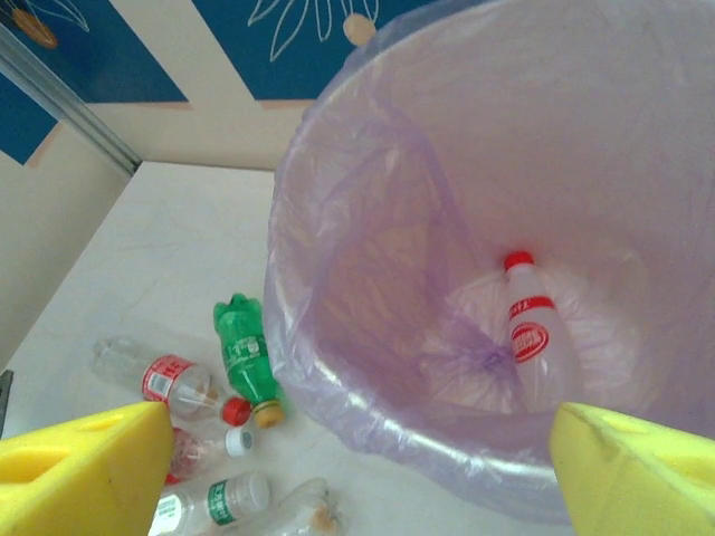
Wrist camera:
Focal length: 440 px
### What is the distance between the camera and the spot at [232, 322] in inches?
20.1 in

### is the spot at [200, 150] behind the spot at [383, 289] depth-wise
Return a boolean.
True

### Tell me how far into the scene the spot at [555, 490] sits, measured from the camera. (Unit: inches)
5.5 in

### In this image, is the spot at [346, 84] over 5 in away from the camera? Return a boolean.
True

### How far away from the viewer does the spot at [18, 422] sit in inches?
24.4 in

